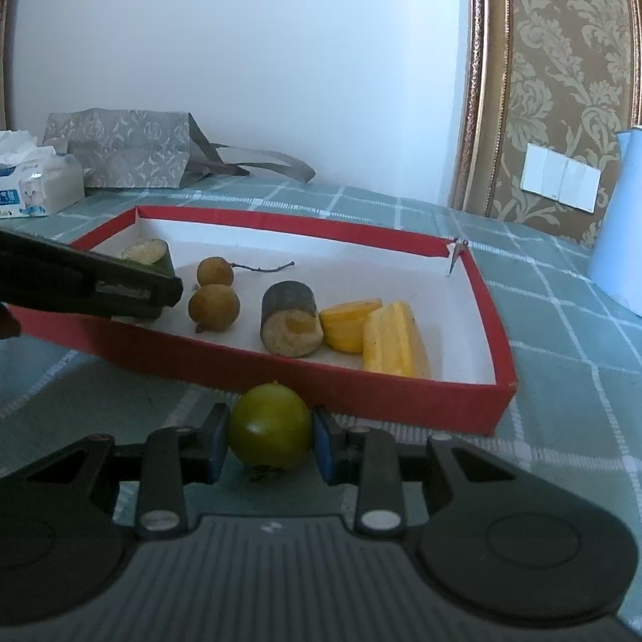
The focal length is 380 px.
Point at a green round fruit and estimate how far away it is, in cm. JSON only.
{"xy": [270, 433], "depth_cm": 12.1}
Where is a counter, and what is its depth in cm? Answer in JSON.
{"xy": [585, 405], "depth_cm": 18.4}
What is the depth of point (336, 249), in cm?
32.9
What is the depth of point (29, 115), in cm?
85.2
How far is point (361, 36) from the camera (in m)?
0.567
